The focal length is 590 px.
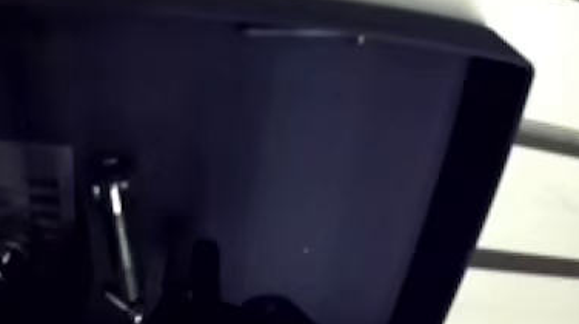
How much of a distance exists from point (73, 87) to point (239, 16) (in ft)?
0.186

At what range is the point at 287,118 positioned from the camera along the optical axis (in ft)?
0.541

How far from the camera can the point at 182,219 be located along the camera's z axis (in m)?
0.179

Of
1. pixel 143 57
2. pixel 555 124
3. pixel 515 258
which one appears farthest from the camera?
pixel 515 258

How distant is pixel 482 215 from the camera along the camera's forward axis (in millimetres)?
154

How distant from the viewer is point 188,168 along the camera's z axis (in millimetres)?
171

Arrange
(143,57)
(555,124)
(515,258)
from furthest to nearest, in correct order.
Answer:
(515,258), (555,124), (143,57)

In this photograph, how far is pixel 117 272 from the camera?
0.581 feet

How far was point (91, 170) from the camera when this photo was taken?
0.165m

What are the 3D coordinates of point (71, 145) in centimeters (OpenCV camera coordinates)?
(-6.4, -0.5, 16.5)

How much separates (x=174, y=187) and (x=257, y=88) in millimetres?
40

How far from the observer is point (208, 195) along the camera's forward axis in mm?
175

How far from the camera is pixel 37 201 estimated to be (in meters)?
0.173

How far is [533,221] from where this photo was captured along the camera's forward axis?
19.5 cm

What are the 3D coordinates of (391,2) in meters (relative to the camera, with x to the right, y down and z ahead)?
(0.028, -0.043, 0.155)

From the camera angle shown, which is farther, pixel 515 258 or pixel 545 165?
pixel 515 258

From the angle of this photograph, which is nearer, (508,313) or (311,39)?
(311,39)

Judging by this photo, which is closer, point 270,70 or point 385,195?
point 270,70

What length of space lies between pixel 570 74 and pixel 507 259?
75 millimetres

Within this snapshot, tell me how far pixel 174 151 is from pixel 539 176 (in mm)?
119

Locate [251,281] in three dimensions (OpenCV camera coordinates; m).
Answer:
(-0.012, 0.039, 0.192)

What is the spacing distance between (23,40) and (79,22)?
17mm

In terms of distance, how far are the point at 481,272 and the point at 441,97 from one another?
7.7 cm
